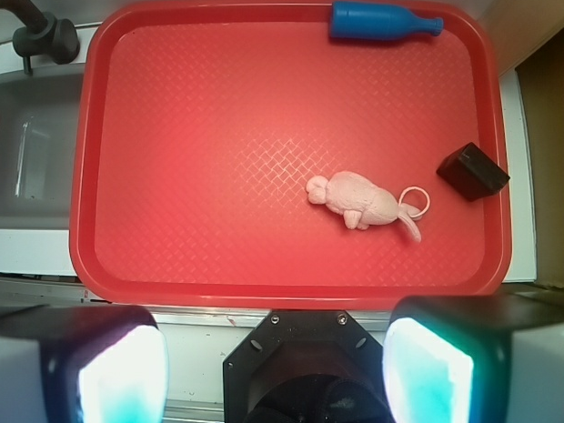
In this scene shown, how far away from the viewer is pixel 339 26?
32.7cm

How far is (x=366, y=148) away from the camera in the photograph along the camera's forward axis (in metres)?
0.340

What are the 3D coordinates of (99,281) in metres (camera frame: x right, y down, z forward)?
(-0.194, 0.074, 0.302)

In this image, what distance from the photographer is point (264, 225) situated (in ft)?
1.073

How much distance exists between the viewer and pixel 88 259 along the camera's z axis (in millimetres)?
306

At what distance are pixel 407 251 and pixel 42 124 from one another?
449mm

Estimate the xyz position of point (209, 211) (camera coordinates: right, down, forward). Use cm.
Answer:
(-7.9, 0.0, 32.5)

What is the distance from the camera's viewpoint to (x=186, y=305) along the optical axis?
0.997ft

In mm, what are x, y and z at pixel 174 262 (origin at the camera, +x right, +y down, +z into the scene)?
(-116, 55, 318)

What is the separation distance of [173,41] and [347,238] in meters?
0.307

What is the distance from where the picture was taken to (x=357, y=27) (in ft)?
1.071

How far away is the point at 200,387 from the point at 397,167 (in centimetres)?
32.2

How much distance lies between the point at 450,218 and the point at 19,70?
55.2 centimetres

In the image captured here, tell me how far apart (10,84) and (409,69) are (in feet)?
1.614

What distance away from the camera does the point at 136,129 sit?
0.330 meters

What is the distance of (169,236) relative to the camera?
32.0 cm

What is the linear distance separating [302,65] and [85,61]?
0.266 meters

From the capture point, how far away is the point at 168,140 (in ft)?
1.086
